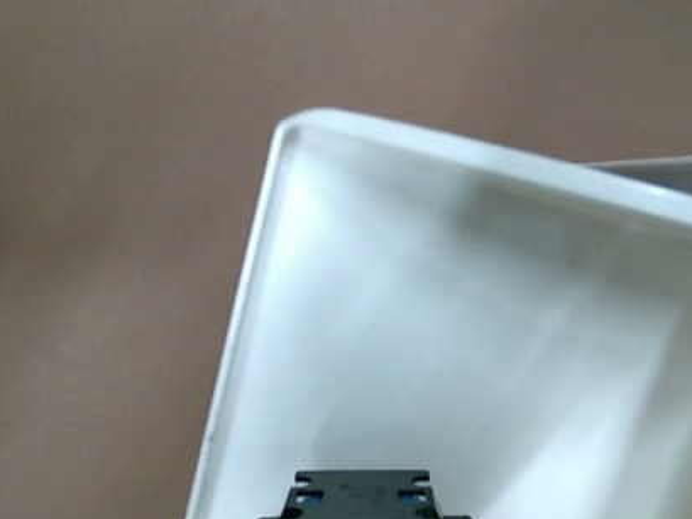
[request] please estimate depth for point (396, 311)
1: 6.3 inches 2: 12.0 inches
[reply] 1
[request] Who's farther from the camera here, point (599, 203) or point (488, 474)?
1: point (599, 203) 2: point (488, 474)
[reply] 2
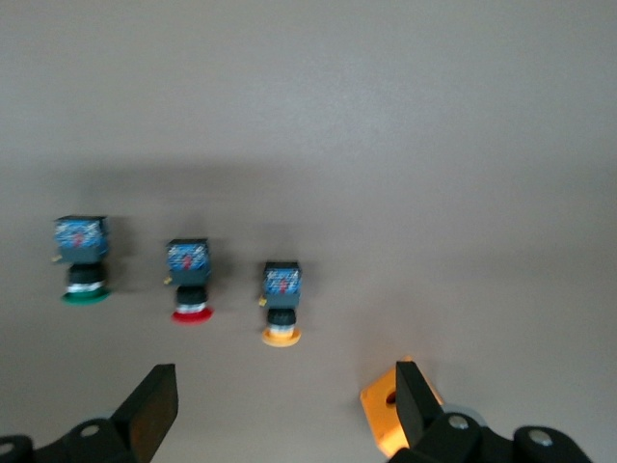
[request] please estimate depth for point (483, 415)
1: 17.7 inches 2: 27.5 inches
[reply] 1
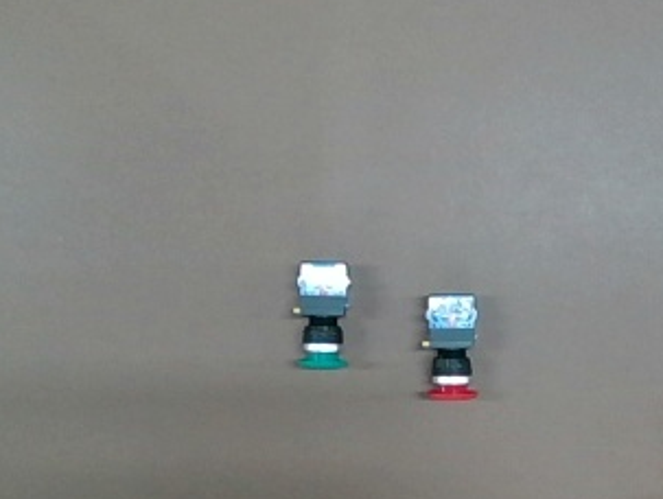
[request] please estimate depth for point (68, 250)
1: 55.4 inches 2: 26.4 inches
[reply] 2
